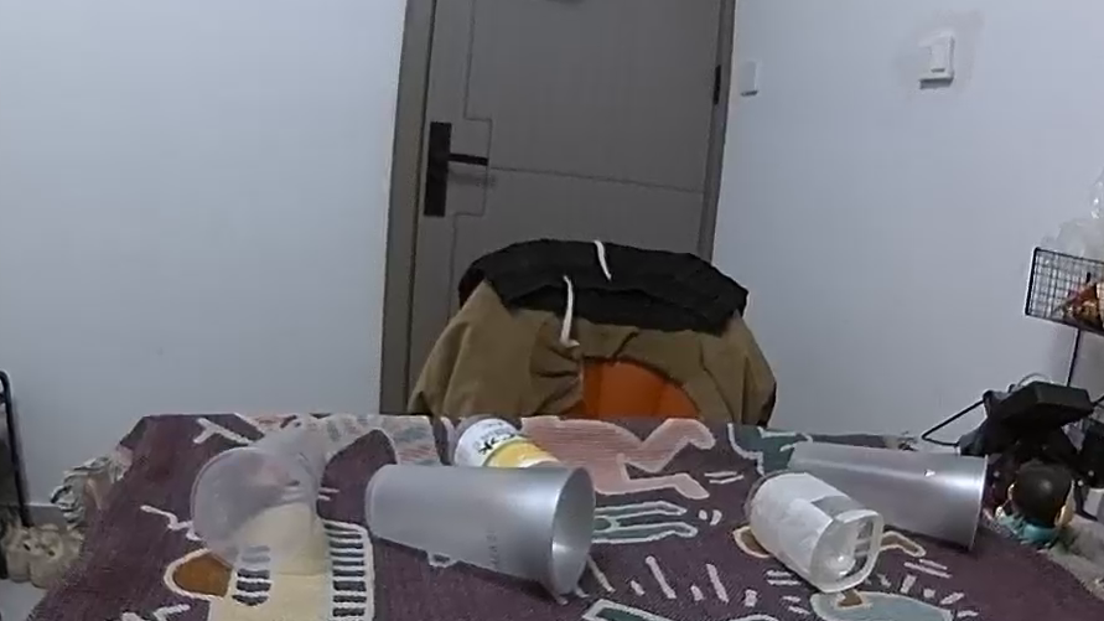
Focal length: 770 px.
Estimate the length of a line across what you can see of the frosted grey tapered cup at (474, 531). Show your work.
Physical span ≈ 15.8 cm
Opposite edges: (371, 531), (591, 531)
Span in pixels = 591 - 371 = 220 px
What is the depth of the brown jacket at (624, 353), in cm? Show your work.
Physical span ≈ 57.2 cm
Opposite edges: (433, 349), (763, 357)
Span in pixels = √((763 - 433)² + (357 - 349)²) = 330 px
Depth = focal length × physical span / span in pixels = 770 × 57.2 / 330 = 133.5 cm
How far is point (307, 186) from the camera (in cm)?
175.8
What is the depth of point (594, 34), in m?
1.798
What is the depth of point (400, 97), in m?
1.737
